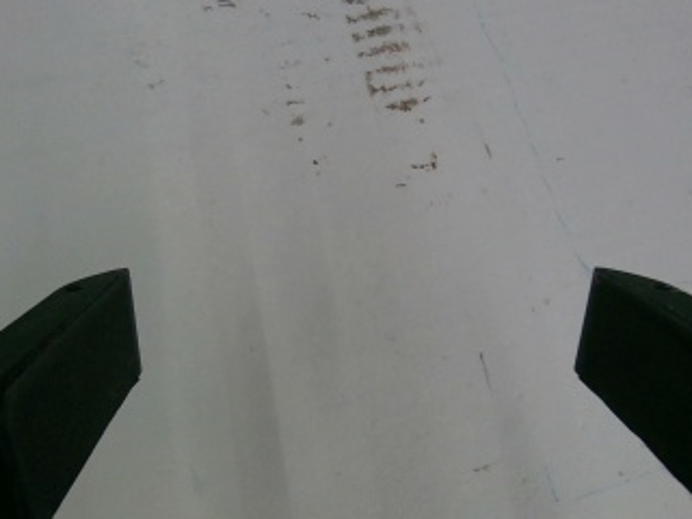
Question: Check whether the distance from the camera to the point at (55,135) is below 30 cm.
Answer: Yes.

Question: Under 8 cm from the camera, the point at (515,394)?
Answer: No.

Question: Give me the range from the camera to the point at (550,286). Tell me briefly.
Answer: It's roughly 22.4 cm from the lens.

